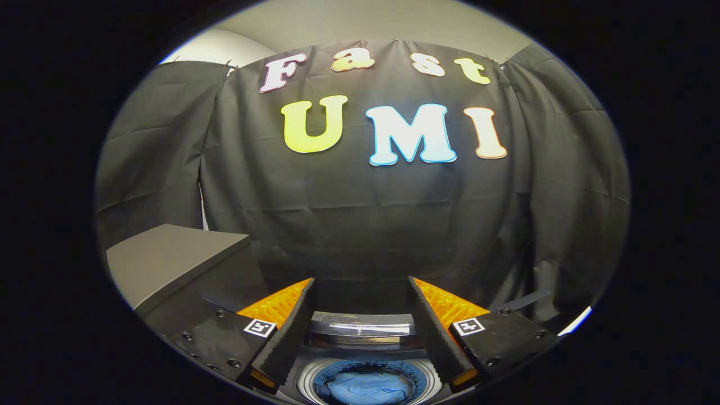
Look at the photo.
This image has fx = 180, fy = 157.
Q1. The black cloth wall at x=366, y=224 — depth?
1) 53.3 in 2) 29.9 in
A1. 2

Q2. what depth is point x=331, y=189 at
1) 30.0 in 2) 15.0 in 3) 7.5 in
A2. 1

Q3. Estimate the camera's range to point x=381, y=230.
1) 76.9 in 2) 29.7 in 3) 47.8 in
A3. 2

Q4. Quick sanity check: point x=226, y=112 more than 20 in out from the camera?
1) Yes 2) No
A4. 1

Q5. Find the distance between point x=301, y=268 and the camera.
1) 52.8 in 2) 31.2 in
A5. 2

